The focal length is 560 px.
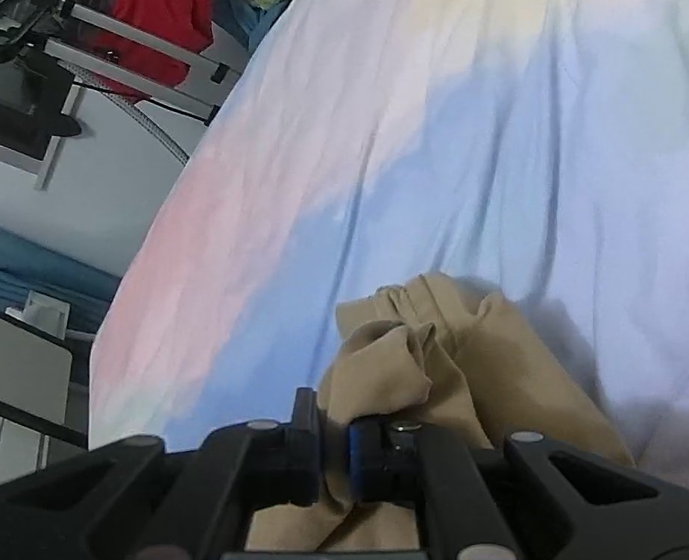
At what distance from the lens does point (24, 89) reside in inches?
61.54

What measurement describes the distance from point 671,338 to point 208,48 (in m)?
1.360

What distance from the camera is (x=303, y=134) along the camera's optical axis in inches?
16.00

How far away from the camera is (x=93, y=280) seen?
189.8 cm

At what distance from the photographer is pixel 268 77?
1.718 ft

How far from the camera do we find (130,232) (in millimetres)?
1864

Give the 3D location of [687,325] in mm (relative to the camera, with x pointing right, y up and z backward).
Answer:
(102, -14, -142)

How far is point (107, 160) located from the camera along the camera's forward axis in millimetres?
1679

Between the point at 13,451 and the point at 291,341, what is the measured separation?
4.415 feet

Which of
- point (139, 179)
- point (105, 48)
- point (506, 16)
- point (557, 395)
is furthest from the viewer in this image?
point (139, 179)

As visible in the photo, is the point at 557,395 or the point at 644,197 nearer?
the point at 557,395

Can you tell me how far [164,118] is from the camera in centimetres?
161.4

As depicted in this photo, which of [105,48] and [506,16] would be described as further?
[105,48]

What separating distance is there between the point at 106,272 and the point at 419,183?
1911mm

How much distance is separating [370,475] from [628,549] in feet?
0.173

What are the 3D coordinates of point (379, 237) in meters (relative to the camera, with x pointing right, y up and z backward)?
(0.018, 0.022, -0.285)

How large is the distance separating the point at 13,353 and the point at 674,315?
5.267 ft

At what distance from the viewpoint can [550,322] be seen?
0.186 meters

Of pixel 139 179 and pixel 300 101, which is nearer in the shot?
pixel 300 101

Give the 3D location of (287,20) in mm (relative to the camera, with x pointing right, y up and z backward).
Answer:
(-58, 271, -535)

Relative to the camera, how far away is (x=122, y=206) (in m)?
1.792

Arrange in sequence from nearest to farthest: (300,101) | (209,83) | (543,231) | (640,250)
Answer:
(640,250)
(543,231)
(300,101)
(209,83)

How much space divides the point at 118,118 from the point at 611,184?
1.690 meters
